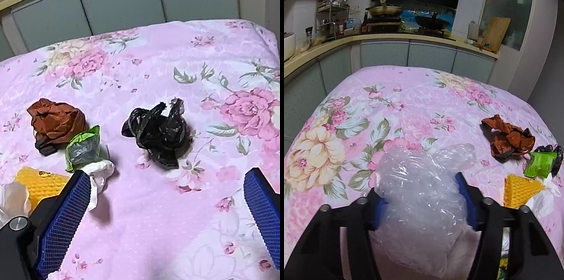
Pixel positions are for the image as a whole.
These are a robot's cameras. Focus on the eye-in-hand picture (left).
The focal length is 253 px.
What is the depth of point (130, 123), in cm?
26.0
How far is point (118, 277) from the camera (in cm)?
17.1
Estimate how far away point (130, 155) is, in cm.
26.8
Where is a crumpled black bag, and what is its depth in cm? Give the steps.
Pixel: (162, 131)
Opposite edges: (151, 109), (165, 169)
Size in the image = sqrt((165 - 151)^2 + (169 - 109)^2) = 62 px
Physical size: about 6.2 cm
Depth = focal length * physical size / size in the image = 253 * 6.2 / 62 = 25.3 cm
